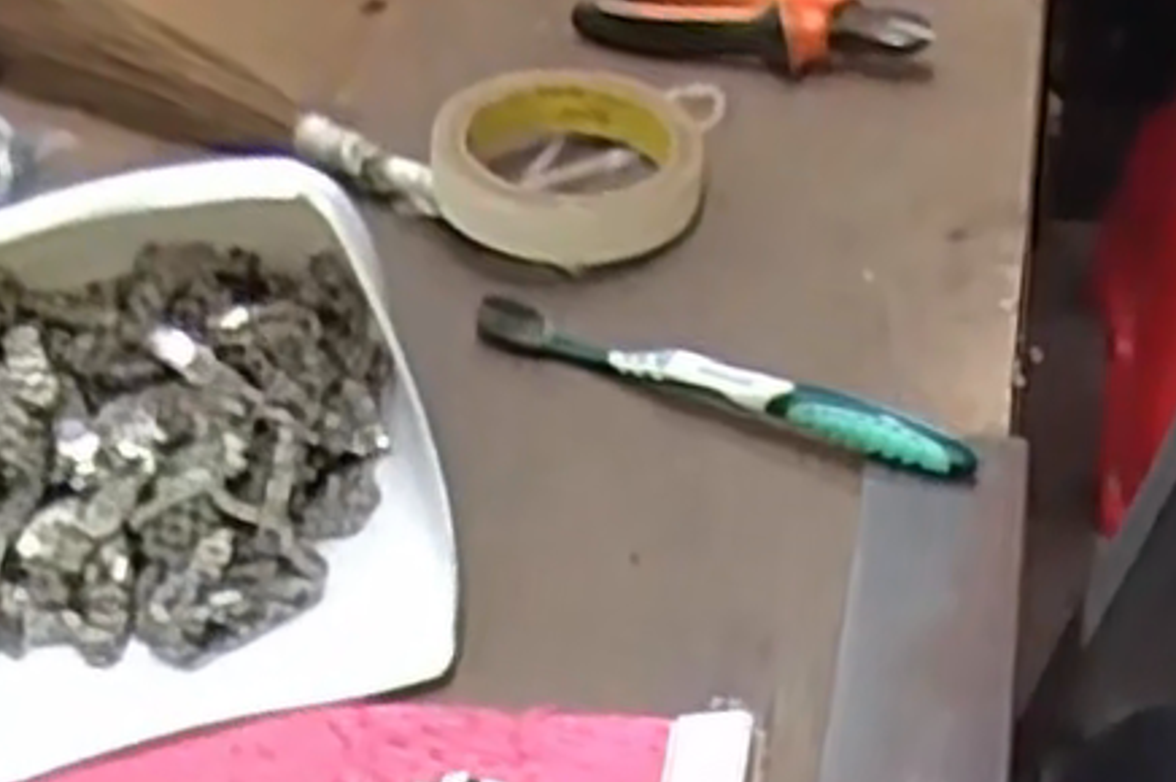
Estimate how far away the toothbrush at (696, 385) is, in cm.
58.1
